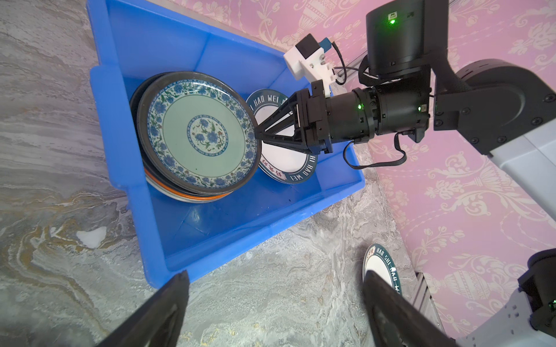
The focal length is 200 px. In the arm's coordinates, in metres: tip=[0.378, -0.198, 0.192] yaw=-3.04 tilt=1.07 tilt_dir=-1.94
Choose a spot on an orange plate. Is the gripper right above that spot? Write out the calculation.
Orange plate: at (207, 196)
Going straight down, the gripper lands at: (207, 277)
Gap right in the image ≈ 0.011 m
Gap up in the image ≈ 0.077 m
Image right, in the arm's axes = (cos(yaw), sin(yaw)) = (cos(-3.04), sin(-3.04)) = (-0.995, -0.101)
Image up, in the arm's axes = (-sin(yaw), cos(yaw)) = (0.101, -0.995)
Move = gap right · image right + gap up · image up = 0.011 · (-0.995, -0.101) + 0.077 · (0.101, -0.995) = (-0.003, -0.078) m
Goal = tip + move = (0.378, -0.198) + (-0.003, -0.078) = (0.375, -0.276) m
Distance to move = √((-0.003)² + (-0.078)²) = 0.078 m
Lined up (within 0.02 m)? 0.078 ≥ 0.02, so no
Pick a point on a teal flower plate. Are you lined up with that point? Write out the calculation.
Teal flower plate: at (198, 135)
Going straight down, the gripper lands at: (207, 277)
Gap right in the image ≈ -0.010 m
Gap up in the image ≈ 0.150 m
Image right, in the arm's axes = (cos(yaw), sin(yaw)) = (cos(-3.04), sin(-3.04)) = (-0.995, -0.101)
Image up, in the arm's axes = (-sin(yaw), cos(yaw)) = (0.101, -0.995)
Move = gap right · image right + gap up · image up = -0.010 · (-0.995, -0.101) + 0.150 · (0.101, -0.995) = (0.025, -0.148) m
Goal = tip + move = (0.378, -0.198) + (0.025, -0.148) = (0.403, -0.346) m
Distance to move = √(0.025² + (-0.148)²) = 0.150 m
Lined up (within 0.02 m)? 0.150 ≥ 0.02, so no
